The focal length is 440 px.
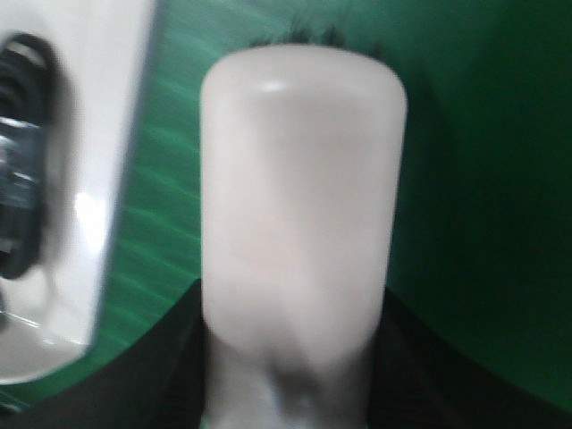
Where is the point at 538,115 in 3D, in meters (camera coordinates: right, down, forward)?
(0.092, -0.031, 0.162)

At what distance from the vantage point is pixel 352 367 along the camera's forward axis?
0.100m

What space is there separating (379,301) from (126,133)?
0.462 ft

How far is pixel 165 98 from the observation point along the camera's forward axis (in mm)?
189

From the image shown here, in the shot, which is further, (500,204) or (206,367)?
(500,204)

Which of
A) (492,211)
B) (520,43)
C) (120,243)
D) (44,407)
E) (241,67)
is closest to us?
(44,407)

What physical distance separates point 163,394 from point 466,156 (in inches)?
5.55

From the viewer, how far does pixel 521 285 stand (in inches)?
7.27

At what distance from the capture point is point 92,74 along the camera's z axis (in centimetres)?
18.7

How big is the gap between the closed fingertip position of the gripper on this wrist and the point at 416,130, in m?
0.093

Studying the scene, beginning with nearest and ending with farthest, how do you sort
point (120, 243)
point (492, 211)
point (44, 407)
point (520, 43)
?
point (44, 407) < point (520, 43) < point (492, 211) < point (120, 243)

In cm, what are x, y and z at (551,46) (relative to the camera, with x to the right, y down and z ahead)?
(9.3, -5.3, 15.5)

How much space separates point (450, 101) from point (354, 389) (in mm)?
113

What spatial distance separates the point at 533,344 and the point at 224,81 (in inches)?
7.12

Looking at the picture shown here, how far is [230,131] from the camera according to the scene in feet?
0.283

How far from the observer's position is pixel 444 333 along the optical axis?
0.199m

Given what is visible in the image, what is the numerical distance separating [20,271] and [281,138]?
0.167 meters

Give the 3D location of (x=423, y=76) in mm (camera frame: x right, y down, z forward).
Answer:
(52, -46, 166)

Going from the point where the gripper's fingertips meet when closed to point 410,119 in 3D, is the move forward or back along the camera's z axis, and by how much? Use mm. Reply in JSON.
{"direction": "forward", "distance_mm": 51}

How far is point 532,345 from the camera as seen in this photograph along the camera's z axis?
192 millimetres

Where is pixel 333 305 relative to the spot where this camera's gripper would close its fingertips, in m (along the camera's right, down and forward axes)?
(0.010, -0.008, -0.026)

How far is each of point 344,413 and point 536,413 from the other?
0.155 ft

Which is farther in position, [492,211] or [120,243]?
[120,243]

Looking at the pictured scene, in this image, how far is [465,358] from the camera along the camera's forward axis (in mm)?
83

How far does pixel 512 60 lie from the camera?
0.159m

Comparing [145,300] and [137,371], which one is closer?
[137,371]

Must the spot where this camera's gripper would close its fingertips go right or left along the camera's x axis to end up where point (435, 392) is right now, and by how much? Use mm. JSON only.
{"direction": "right", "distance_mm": 24}
